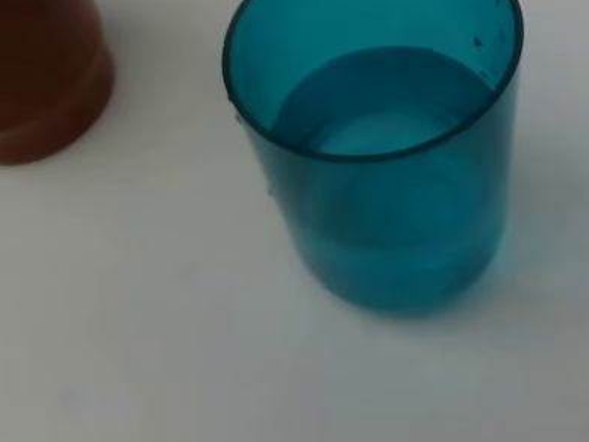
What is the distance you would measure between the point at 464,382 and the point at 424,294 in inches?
1.13

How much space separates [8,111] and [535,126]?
0.174 meters

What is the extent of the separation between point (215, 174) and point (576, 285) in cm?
12.0

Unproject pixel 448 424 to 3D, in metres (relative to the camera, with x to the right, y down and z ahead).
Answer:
(0.043, 0.057, 0.267)

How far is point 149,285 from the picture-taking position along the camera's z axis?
0.299 meters

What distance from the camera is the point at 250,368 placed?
281 millimetres

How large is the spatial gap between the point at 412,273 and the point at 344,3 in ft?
0.244

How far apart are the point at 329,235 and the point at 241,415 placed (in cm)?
7.1

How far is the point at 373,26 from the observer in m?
0.254

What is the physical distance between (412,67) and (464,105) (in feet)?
0.060

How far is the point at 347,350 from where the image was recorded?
28.1 cm

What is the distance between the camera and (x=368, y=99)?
0.896 ft

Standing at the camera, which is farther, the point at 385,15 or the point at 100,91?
the point at 100,91

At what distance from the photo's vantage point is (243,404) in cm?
27.6

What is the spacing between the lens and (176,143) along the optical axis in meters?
0.324

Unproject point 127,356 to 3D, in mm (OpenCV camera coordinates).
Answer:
(-52, 42, 288)

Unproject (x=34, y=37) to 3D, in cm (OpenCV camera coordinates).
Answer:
(-8.2, -5.8, 28.5)

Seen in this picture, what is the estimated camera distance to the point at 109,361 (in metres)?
0.288

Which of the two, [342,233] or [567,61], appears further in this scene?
[567,61]

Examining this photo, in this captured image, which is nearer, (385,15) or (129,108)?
(385,15)

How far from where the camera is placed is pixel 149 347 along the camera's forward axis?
0.289 m
